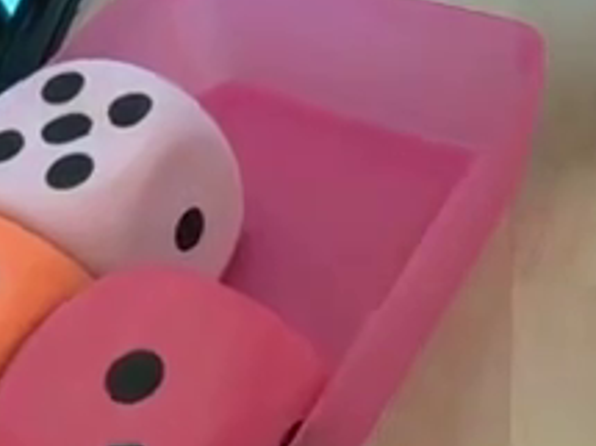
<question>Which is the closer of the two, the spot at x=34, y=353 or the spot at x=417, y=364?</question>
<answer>The spot at x=34, y=353</answer>
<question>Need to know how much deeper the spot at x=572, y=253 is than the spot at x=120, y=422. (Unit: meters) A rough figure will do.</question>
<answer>0.12 m</answer>
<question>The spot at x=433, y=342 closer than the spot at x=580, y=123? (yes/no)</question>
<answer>Yes</answer>
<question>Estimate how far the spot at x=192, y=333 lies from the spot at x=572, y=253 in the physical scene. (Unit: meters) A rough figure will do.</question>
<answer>0.18 m</answer>
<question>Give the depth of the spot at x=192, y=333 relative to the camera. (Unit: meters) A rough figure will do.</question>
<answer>0.26 m</answer>
